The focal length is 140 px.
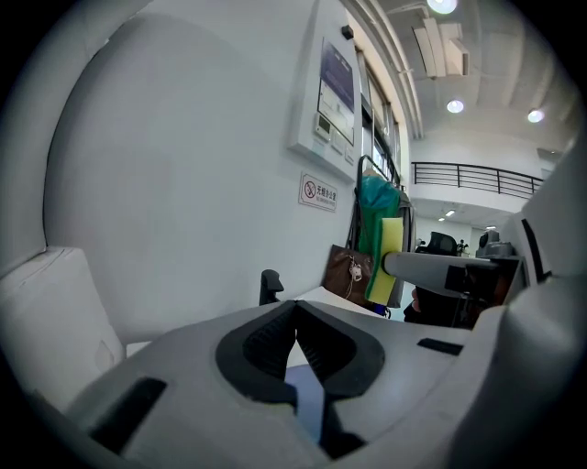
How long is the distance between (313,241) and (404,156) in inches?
195.12

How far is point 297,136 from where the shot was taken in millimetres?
382

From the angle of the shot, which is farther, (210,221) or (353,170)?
(353,170)

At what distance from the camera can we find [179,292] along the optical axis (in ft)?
0.845

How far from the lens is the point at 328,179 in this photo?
1.931 feet

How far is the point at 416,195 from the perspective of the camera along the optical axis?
3815mm

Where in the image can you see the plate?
(307, 403)

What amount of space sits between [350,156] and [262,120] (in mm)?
453

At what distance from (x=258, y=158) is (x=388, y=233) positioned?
0.367m

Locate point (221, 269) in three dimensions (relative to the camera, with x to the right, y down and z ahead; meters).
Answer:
(-0.190, 0.096, 0.332)

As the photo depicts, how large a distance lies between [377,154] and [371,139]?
0.596m

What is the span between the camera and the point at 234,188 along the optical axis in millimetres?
324

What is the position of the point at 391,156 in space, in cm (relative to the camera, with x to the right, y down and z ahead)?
(202.5, -161.8, 233.8)

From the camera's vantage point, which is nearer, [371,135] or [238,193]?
[238,193]

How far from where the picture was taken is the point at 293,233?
0.488 metres

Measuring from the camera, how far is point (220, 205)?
12.12 inches

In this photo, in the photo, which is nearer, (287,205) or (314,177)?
(287,205)

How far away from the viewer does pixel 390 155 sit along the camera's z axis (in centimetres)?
229.2
